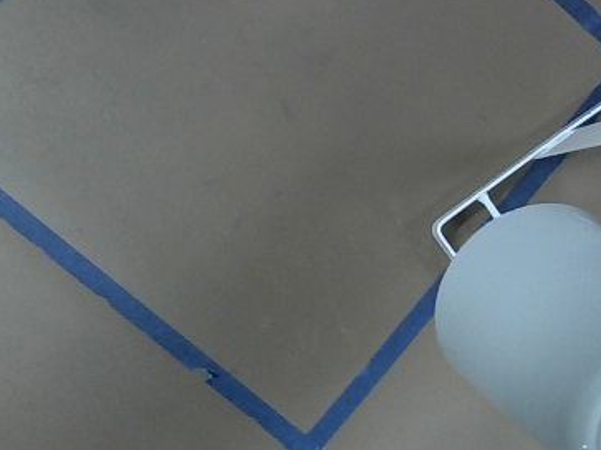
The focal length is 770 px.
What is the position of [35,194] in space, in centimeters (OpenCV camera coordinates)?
(-11.6, -1.3, 35.3)

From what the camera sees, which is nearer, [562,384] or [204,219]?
[562,384]

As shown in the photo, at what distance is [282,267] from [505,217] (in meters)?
0.13

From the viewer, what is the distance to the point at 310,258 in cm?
35.1

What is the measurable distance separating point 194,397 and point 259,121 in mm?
129

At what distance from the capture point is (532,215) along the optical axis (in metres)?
0.25

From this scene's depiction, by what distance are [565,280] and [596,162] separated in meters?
0.15

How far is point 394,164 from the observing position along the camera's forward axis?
1.150ft

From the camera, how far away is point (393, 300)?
35.1 centimetres

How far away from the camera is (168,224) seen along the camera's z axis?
352 mm

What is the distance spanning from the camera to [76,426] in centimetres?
35.4

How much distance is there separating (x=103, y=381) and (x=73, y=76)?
0.446 feet

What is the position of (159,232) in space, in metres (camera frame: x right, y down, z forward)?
(-0.063, 0.004, 0.352)

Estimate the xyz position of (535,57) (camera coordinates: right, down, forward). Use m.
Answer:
(0.108, -0.077, 0.349)

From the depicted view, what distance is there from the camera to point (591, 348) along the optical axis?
20.0 centimetres

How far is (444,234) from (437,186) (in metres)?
0.02

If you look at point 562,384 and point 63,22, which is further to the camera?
point 63,22

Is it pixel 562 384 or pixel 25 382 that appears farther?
pixel 25 382

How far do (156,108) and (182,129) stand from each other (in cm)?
1.5

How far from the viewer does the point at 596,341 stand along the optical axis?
20.0 cm

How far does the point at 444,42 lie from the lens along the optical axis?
13.76 inches
